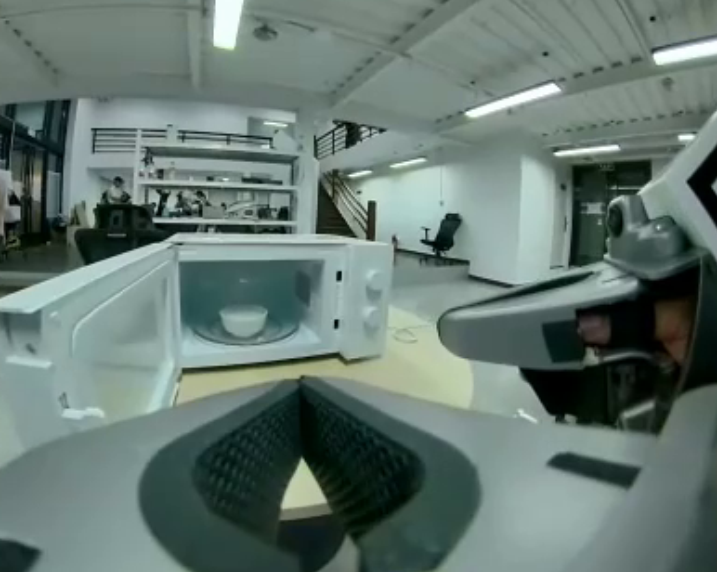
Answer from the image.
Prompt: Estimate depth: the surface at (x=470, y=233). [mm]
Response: 5371 mm

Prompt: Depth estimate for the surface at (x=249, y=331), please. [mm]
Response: 554 mm

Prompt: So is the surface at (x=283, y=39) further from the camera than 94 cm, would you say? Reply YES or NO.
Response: YES

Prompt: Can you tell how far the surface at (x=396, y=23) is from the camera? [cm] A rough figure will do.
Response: 199 cm

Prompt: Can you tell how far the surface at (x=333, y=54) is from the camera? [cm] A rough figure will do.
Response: 249 cm

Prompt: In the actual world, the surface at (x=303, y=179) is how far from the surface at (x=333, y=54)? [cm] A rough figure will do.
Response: 164 cm

